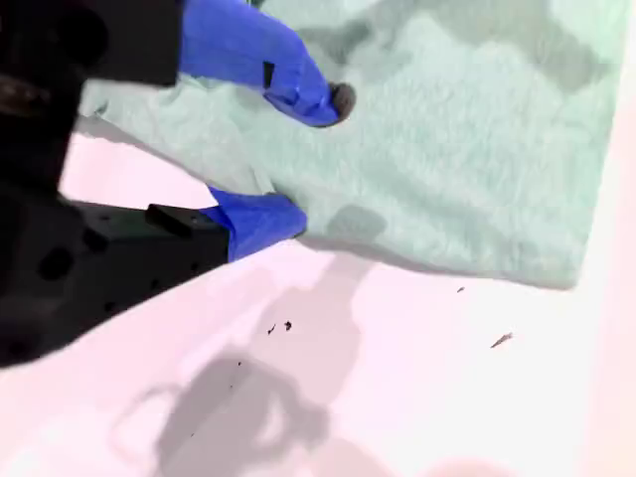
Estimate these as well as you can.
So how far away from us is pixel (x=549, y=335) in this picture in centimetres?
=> 9.5
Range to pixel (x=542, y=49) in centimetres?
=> 9.4
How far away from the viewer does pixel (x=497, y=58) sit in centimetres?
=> 9.8
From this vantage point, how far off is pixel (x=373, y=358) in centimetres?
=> 11.4
